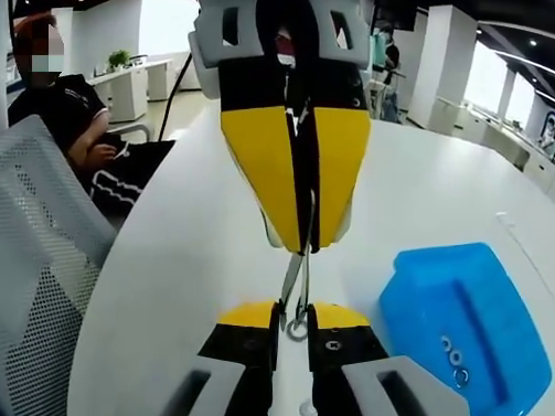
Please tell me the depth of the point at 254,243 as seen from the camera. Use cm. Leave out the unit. 21.9
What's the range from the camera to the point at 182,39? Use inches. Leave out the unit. 124.7
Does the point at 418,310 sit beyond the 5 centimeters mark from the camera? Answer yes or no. yes
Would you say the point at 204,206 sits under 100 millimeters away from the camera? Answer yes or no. no
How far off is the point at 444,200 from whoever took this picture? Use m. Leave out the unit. 0.307
